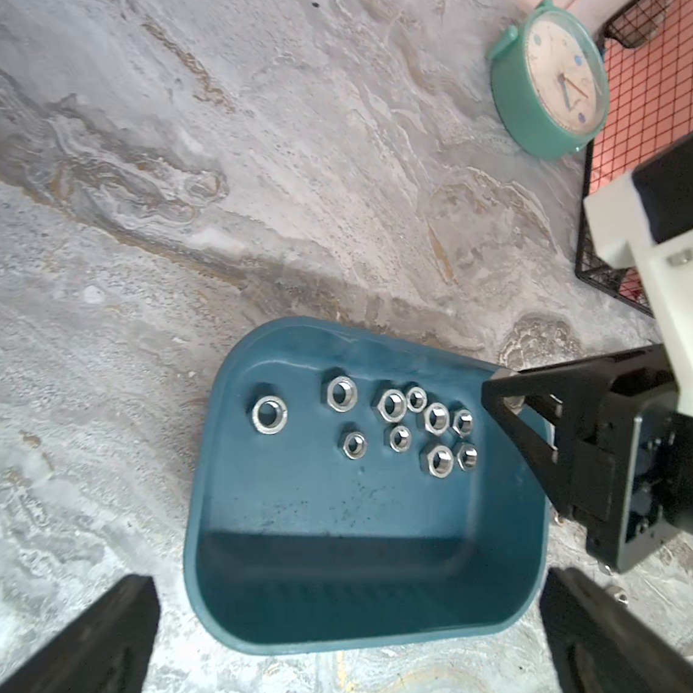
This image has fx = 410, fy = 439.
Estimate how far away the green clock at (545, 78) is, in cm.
37.1
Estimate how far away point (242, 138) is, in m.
0.289
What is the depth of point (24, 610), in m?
0.215
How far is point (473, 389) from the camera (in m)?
0.334
